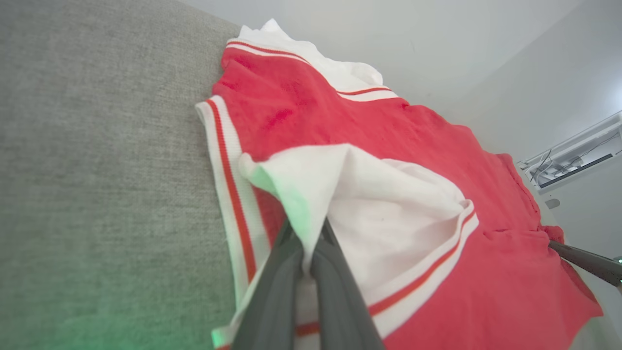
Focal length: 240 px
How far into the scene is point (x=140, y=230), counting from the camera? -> Roughly 8.4 cm.
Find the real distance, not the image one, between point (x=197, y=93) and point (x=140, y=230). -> Roughly 7.3 cm.
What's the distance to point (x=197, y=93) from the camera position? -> Roughly 12.4 cm.
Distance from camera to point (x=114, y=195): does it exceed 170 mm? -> No.
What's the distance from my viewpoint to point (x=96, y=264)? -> Roughly 7.3 cm.
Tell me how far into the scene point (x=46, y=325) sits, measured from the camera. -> Roughly 6.0 cm.
